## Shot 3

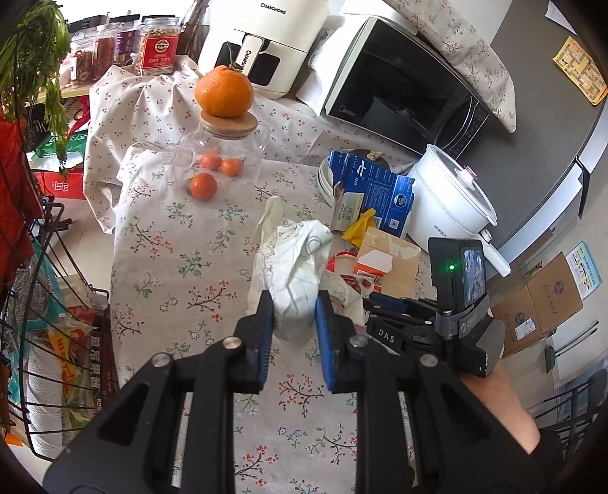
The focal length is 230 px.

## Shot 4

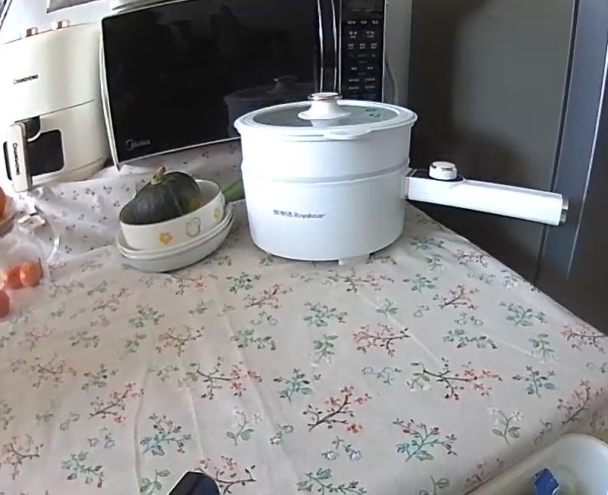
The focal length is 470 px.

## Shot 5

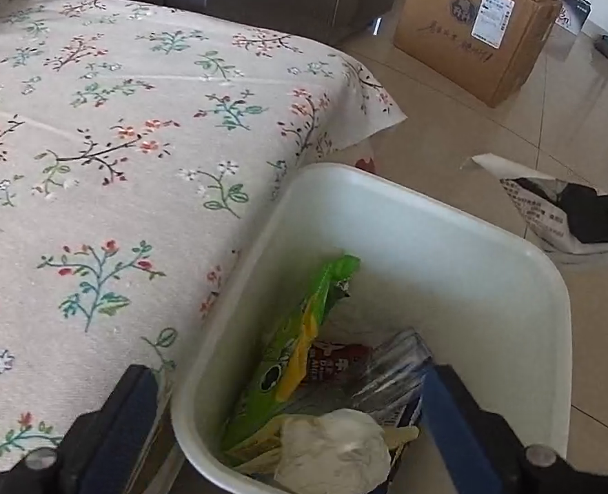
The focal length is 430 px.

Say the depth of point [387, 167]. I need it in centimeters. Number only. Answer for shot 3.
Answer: 40.8
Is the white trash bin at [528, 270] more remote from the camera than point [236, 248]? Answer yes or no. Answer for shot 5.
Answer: Yes.
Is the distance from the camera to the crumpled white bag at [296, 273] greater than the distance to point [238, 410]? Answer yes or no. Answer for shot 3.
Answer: No.
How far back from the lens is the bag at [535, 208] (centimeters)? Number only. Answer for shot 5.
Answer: 15.5
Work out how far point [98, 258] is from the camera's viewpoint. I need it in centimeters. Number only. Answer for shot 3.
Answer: 48.4
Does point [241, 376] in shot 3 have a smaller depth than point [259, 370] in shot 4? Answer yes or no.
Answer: Yes.
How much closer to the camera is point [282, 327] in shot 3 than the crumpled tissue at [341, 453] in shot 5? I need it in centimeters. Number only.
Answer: 14.8
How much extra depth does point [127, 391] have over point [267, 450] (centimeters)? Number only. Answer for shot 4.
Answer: 8.3
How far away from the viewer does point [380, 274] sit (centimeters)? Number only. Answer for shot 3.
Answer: 32.6
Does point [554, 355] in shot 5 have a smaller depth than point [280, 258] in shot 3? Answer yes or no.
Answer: No.
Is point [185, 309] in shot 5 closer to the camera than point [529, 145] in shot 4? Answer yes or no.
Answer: Yes.
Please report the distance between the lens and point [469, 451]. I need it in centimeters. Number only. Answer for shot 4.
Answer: 30.9
